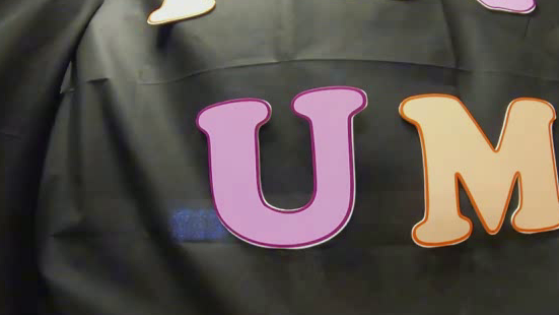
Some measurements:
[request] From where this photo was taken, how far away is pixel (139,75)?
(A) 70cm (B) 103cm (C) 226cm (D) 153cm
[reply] (A) 70cm
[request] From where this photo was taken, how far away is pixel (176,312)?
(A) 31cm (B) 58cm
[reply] (B) 58cm
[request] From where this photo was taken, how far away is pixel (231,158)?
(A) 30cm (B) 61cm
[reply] (B) 61cm
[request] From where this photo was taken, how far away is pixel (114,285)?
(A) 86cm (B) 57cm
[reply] (B) 57cm
